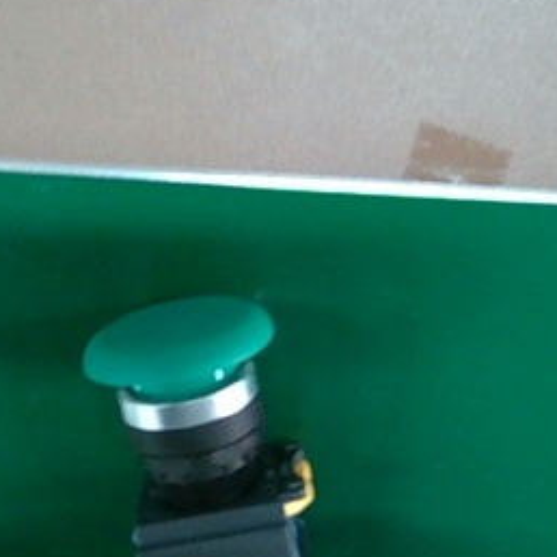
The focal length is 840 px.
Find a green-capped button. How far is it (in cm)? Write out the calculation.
Location: (169, 350)
Edges: (85, 369), (272, 331)
Size in pixels = sqrt((272 - 85)^2 + (369 - 331)^2) = 191 px
Physical size ≈ 4.0 cm
Distance = focal length * physical size / size in pixels = 840 * 4.0 / 191 = 17.6 cm
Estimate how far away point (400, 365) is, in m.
0.191
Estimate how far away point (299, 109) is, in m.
0.246
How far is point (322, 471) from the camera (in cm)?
19.5
